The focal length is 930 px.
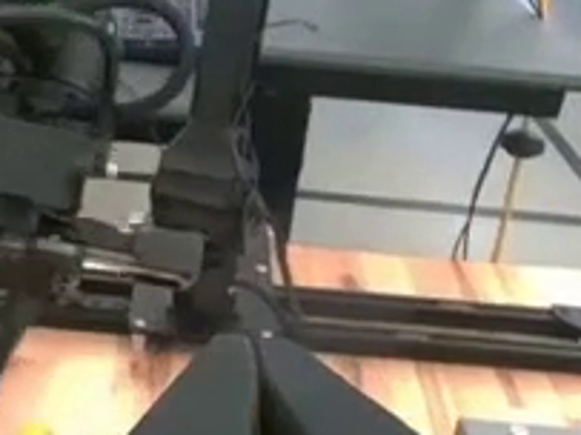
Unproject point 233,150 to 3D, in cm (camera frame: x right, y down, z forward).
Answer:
(-4.8, -5.3, 73.3)

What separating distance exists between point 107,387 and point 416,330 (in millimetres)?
281

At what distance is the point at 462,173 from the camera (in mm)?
3426

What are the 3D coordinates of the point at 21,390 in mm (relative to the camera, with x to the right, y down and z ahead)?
(-212, 136, 710)

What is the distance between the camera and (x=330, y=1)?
1304 mm

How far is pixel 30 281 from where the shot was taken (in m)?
0.435

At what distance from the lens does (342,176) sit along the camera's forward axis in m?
3.269

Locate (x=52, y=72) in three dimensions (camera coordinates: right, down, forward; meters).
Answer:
(-0.116, -0.070, 0.441)

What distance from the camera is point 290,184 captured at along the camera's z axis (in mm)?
1187

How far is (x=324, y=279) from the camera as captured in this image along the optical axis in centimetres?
92.2

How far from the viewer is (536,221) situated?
316.7 cm

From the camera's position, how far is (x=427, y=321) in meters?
0.857

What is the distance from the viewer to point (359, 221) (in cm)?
301.4
